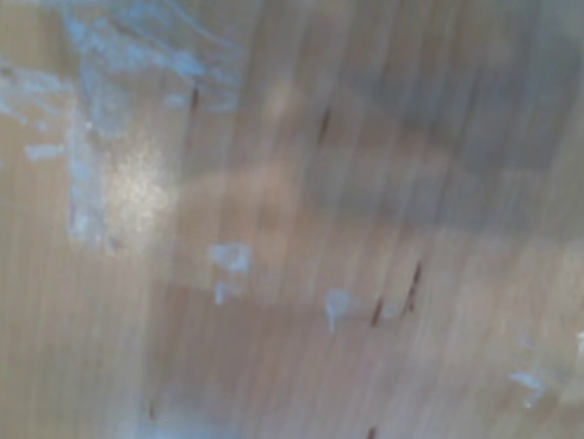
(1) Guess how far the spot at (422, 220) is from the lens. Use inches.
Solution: 4.1
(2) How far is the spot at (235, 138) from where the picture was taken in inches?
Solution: 4.0
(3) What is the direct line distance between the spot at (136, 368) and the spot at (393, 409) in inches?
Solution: 1.7
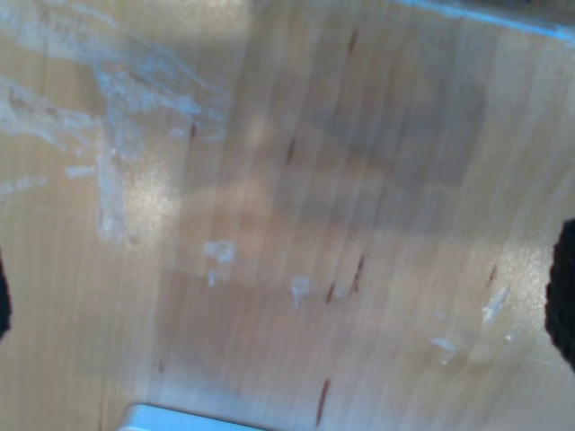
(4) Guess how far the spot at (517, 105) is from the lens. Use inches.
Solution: 3.6
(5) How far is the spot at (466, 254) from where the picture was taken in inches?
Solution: 4.1
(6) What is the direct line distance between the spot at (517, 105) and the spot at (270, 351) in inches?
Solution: 2.8
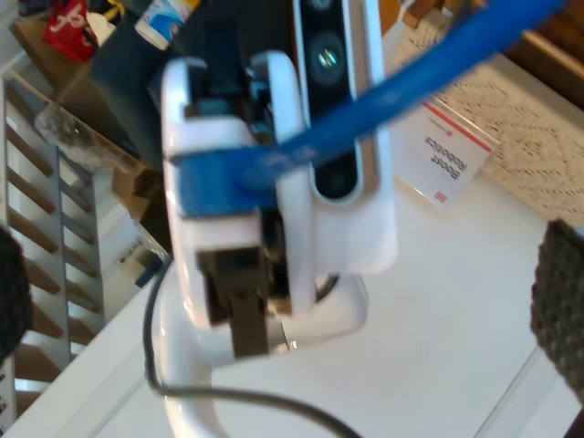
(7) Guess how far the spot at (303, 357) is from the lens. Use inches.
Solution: 53.6
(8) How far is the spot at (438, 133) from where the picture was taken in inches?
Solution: 57.3
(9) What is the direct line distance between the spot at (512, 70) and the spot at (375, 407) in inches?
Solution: 33.4
